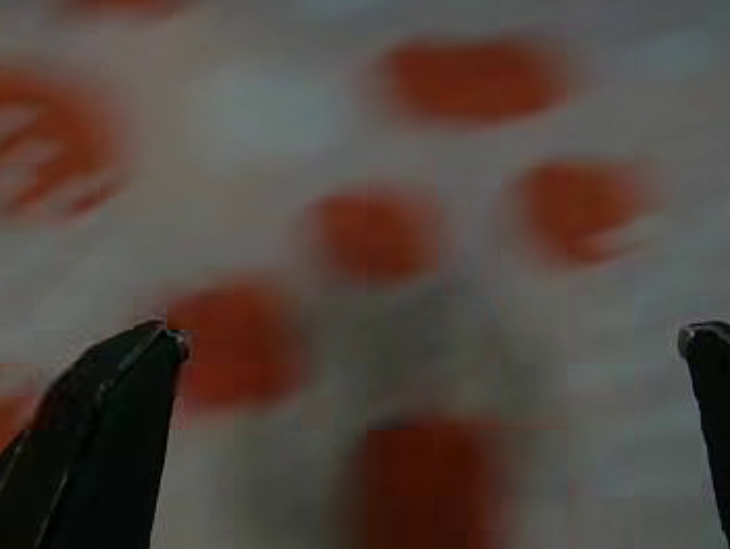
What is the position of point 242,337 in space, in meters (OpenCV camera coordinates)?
(-0.041, 0.021, 0.292)

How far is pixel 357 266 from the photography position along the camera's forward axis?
0.986ft

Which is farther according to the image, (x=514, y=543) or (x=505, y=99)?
(x=505, y=99)

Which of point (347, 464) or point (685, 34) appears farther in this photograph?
point (685, 34)

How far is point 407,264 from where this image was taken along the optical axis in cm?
30.1

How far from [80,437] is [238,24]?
0.941 feet

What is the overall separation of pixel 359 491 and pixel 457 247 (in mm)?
91

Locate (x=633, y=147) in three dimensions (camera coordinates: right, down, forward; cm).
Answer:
(9.9, -4.7, 31.2)

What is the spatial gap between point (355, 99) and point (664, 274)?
0.423ft

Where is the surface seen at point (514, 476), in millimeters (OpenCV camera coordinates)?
(50, 68, 288)

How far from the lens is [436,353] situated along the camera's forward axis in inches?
11.64

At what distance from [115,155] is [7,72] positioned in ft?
0.18

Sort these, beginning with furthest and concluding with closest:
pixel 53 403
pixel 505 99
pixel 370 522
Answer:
1. pixel 505 99
2. pixel 370 522
3. pixel 53 403

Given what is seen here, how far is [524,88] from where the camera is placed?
0.32 m

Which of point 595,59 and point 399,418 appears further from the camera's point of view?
point 595,59

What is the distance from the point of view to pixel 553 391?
29.2 cm

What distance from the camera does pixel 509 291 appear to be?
30.0 cm

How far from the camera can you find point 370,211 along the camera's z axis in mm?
306

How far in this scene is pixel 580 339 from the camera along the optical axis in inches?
11.61

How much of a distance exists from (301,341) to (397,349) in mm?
33

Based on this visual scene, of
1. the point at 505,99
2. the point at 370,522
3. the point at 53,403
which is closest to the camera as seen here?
the point at 53,403

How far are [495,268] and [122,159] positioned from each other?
0.453ft

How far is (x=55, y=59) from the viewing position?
12.60 inches
